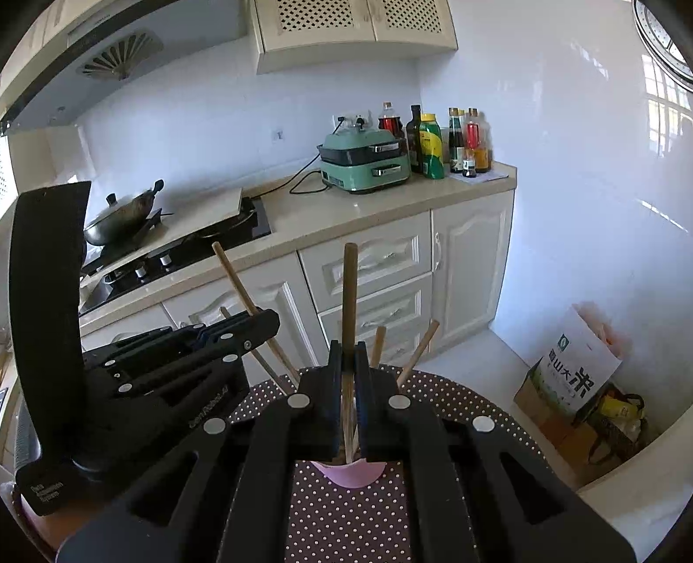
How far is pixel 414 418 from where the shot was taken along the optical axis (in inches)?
2.80

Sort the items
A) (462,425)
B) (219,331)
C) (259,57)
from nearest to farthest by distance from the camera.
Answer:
(462,425), (219,331), (259,57)

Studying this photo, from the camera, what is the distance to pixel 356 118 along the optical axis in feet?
3.434

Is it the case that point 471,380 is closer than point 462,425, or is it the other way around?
point 462,425

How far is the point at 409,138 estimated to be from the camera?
88.4 centimetres

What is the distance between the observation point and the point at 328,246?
69.4 cm

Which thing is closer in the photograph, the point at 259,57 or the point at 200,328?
the point at 200,328

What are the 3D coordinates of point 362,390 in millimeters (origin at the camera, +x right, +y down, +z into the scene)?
(5, 37, 87)

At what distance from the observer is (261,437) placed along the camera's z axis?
0.062 m

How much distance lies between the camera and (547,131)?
57.5 cm

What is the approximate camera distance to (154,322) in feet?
2.007

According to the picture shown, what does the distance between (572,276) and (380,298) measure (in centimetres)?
68.4

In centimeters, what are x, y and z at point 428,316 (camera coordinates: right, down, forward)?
(31.0, 13.4, 98.8)

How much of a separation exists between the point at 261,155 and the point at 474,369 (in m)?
1.320

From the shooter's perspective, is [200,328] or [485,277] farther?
[485,277]

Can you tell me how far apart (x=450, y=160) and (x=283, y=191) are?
66.2 cm

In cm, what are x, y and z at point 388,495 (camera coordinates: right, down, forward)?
(4.9, 25.0, 24.0)

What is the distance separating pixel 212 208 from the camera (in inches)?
31.00

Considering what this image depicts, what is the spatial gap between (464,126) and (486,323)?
92.8 centimetres

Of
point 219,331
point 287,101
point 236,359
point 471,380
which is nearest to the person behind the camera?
point 236,359

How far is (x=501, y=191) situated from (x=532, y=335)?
62.1 cm

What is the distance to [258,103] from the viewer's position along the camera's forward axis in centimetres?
88.4

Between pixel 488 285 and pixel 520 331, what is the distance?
10.71 inches
